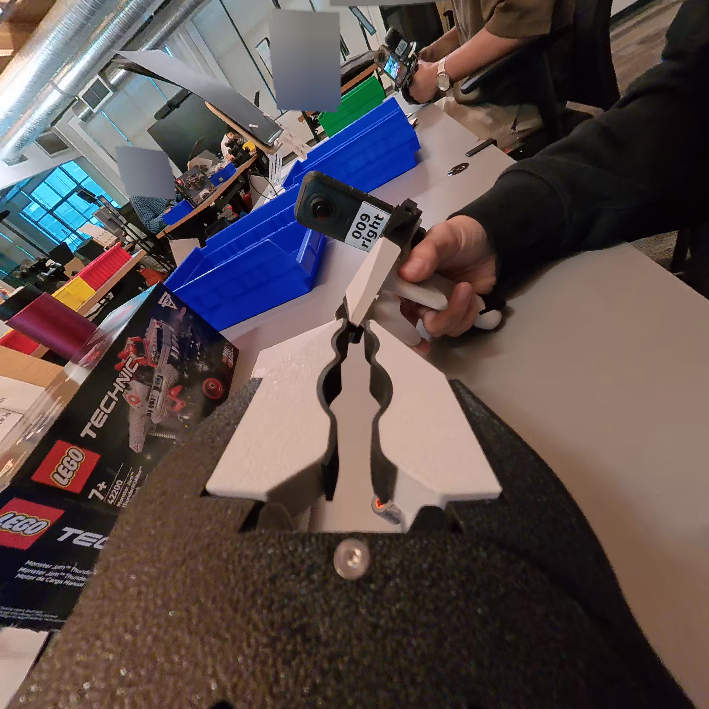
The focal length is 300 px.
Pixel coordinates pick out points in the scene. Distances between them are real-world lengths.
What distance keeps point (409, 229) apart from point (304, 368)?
5.49 inches

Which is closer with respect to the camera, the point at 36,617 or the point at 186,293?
the point at 36,617

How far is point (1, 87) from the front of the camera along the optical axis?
4040mm

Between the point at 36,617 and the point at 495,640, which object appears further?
the point at 36,617

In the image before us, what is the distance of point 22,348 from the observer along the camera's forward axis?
4.280 ft

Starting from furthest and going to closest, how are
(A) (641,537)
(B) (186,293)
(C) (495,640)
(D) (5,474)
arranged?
(B) (186,293)
(D) (5,474)
(A) (641,537)
(C) (495,640)

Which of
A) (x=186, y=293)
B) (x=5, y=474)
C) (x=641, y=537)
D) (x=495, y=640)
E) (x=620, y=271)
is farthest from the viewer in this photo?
(x=186, y=293)

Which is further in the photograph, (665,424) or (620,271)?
(620,271)

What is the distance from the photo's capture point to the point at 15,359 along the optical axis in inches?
12.74

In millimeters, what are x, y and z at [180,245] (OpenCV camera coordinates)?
(-1789, -1119, 3049)

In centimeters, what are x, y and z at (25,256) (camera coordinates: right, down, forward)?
(-550.2, -164.7, 497.7)

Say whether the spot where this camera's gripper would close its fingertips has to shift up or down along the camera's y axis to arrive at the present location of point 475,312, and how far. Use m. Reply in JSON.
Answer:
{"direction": "up", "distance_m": 0.020}

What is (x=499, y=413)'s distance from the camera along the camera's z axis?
0.208 m

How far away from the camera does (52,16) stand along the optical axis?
3.652m

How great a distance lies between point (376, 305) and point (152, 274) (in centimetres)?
560.9

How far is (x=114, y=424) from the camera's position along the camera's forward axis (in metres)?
0.250

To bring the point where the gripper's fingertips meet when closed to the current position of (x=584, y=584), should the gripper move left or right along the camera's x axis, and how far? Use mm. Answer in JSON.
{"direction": "right", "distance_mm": 39}

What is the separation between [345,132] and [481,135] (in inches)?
18.84

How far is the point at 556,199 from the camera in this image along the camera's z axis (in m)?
0.238

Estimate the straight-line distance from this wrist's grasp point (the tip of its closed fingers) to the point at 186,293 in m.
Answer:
0.425

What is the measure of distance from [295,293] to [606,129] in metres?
0.386

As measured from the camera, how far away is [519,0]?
64.3 centimetres

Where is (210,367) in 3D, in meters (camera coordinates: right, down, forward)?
(-0.186, 0.017, 0.385)

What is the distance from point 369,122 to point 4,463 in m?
0.869

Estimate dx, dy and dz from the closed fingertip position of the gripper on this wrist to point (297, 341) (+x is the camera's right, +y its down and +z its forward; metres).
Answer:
(-0.075, -0.003, 0.239)

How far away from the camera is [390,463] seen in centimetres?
7.0

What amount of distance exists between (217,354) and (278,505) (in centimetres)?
38.8
